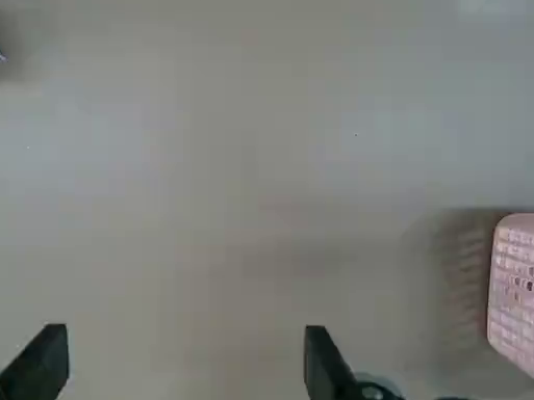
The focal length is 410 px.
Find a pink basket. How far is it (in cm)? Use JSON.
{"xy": [519, 292], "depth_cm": 59.7}
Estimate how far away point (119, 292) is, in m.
0.636
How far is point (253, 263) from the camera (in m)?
0.641
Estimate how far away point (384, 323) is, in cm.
66.1
